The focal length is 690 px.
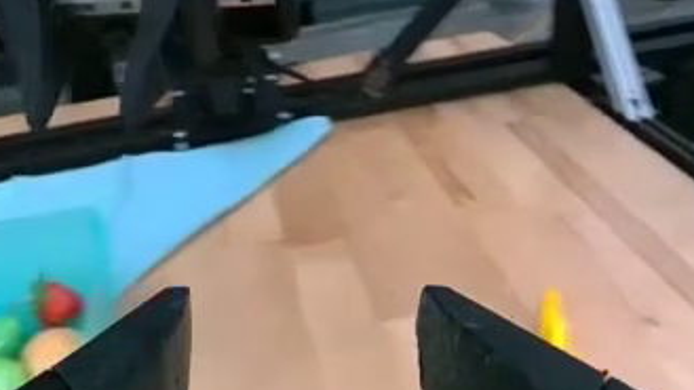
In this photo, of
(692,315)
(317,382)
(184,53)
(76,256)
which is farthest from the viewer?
(76,256)

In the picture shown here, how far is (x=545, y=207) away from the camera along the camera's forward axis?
1.823 ft

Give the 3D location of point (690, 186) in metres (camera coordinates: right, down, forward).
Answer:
(0.261, -0.006, 0.568)

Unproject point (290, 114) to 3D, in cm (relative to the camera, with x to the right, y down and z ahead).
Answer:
(-6.0, -8.1, 69.0)

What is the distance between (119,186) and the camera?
61.4 cm

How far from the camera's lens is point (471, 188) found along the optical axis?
23.08 inches

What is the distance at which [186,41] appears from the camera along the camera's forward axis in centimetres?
32.8

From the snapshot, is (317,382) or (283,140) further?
(283,140)

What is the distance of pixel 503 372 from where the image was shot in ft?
0.265

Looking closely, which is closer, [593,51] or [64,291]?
[64,291]

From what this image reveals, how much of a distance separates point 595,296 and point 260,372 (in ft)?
0.724

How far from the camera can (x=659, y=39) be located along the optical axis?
0.767 meters

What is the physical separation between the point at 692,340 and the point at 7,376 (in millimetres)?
400

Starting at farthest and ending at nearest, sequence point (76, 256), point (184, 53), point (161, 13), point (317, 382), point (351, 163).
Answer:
point (351, 163) > point (76, 256) > point (317, 382) > point (184, 53) > point (161, 13)

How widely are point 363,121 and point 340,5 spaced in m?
0.295

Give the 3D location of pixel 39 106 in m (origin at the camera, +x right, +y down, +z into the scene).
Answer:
(-0.143, -0.041, 0.299)

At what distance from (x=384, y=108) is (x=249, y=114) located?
139 millimetres

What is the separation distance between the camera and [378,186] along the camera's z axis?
595 millimetres

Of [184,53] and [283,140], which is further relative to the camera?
[283,140]

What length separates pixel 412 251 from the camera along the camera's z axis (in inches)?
20.33

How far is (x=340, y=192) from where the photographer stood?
592mm

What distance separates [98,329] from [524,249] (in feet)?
0.989

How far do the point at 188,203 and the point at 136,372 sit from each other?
52.5cm
